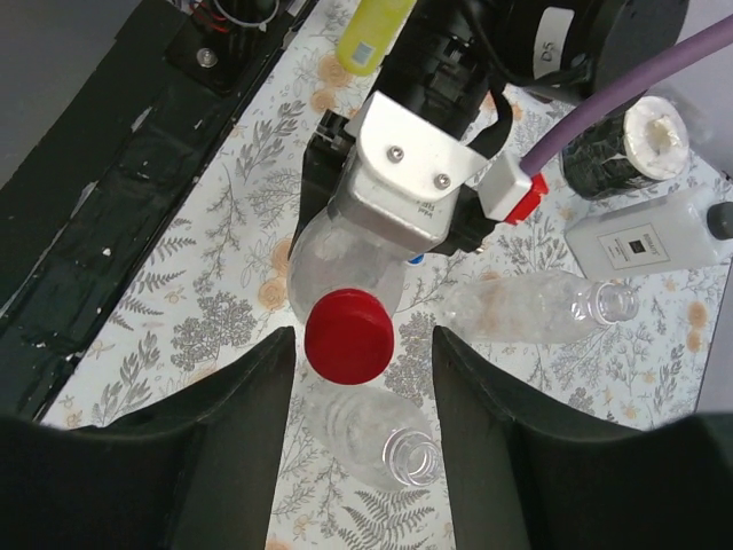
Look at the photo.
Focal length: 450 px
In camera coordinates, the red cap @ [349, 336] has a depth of 15.2 centimetres.
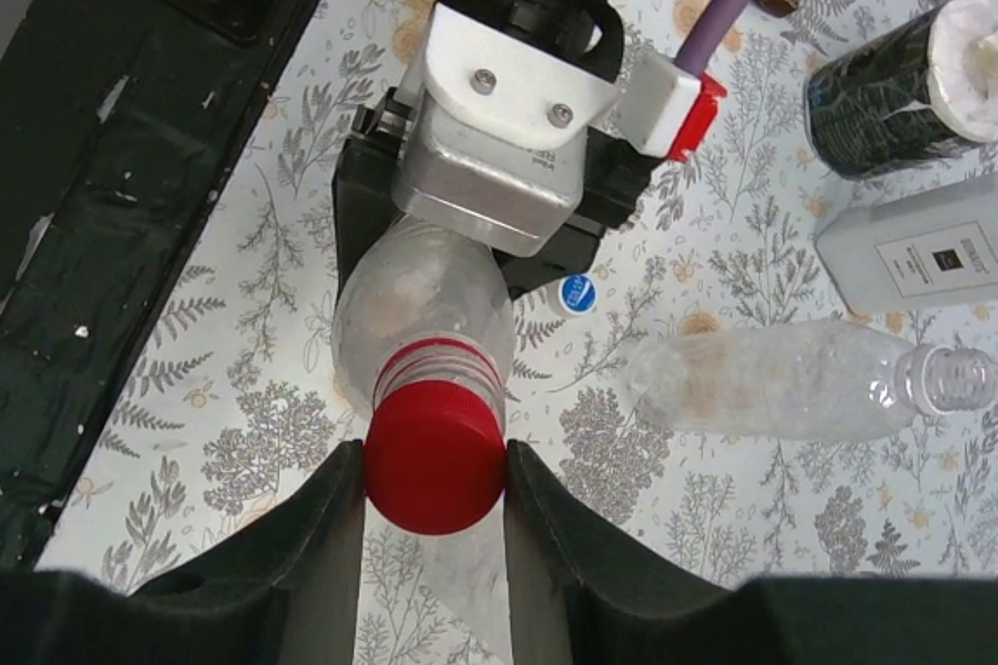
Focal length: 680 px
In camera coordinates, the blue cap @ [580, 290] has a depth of 44.6 centimetres.
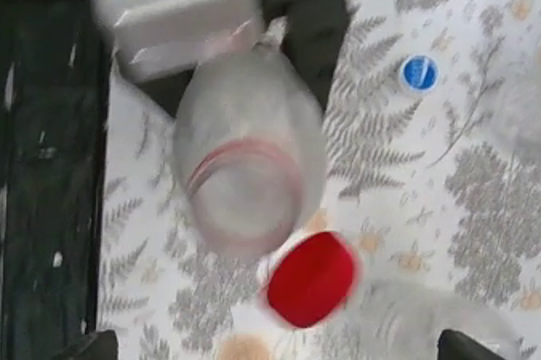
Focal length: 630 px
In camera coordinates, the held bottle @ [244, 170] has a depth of 17.0 centimetres.
